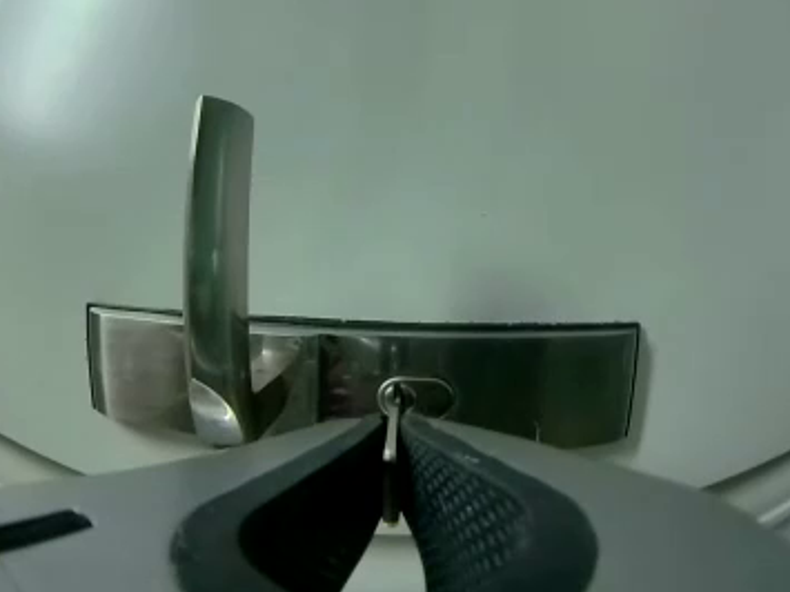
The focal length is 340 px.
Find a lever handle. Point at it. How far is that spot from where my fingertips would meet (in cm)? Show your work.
Where the fingertips would meet: at (377, 411), depth: about 10.7 cm
Lever handle: at (219, 259), depth: about 10.8 cm
Forward = object depth - fingertip depth = 10.8 - 10.7 = 0.1 cm
Right of the fingertips: about -5.5 cm
Down from the fingertips: about -5.1 cm
Distance = sqrt(forward^2 + right^2 + down^2) = sqrt(0.1^2 + (-5.5)^2 + (-5.1)^2) = 7.5 cm
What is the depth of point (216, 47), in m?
0.180
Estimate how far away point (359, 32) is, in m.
0.180
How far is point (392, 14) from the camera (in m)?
0.182
